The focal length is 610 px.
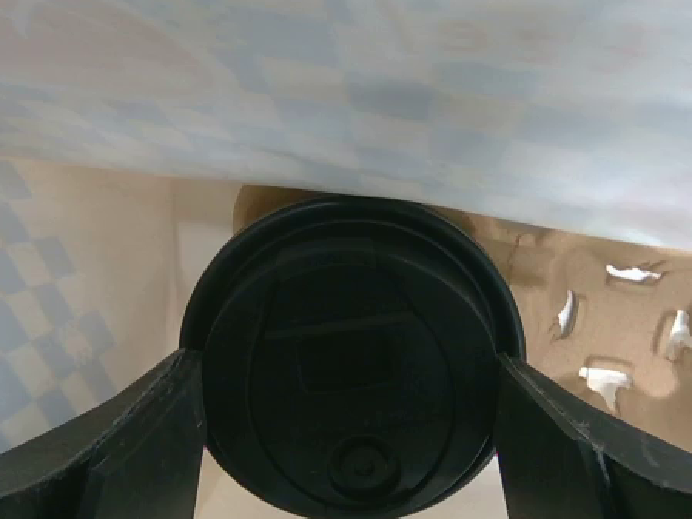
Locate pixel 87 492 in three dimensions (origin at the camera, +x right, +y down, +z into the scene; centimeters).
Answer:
(-3.4, 3.1, 7.9)

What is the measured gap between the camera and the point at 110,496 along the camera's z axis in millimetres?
86

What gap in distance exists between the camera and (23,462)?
8.1 centimetres

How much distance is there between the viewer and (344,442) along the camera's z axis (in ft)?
0.46

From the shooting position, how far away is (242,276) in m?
0.14

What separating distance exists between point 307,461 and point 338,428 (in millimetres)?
12

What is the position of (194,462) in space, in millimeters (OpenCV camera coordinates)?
(-33, 44, 130)

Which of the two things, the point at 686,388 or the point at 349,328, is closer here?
the point at 349,328

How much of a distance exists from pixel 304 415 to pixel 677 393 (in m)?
0.18

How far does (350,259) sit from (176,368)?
0.04 m

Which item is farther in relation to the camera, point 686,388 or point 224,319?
point 686,388

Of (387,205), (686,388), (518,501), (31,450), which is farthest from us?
(686,388)

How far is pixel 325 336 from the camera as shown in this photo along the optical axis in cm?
13.6

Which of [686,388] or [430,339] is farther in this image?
[686,388]

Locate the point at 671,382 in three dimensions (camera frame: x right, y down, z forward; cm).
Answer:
(13.6, 5.1, 24.4)

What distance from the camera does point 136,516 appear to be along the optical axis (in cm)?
9.6

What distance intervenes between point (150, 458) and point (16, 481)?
1.24 inches

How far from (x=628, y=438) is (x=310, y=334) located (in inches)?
2.73

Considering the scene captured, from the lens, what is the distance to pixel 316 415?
14.0cm

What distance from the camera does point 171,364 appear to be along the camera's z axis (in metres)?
0.13

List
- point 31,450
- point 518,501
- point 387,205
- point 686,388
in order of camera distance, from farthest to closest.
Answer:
point 686,388 → point 387,205 → point 518,501 → point 31,450

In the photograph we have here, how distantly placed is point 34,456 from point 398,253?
0.260 ft

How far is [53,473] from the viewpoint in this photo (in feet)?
0.24
